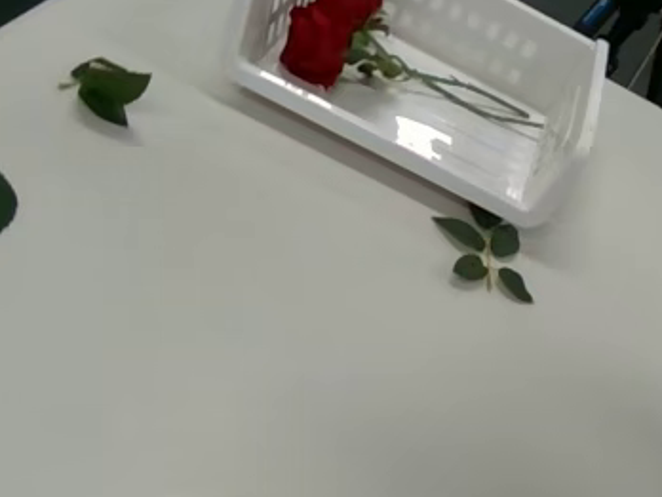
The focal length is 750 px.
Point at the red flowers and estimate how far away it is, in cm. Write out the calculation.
Pixel: (328, 33)
Opposite edges: (294, 10), (351, 44)
Apparent size = √((351 - 294)² + (44 - 10)²) = 66 px
True size ≈ 6.6 cm
Distance from the camera = focal length · true size / apparent size = 750 · 6.6 / 66 = 75.0 cm
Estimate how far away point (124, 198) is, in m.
0.61
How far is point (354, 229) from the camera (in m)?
0.69
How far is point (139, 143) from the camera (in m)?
0.66
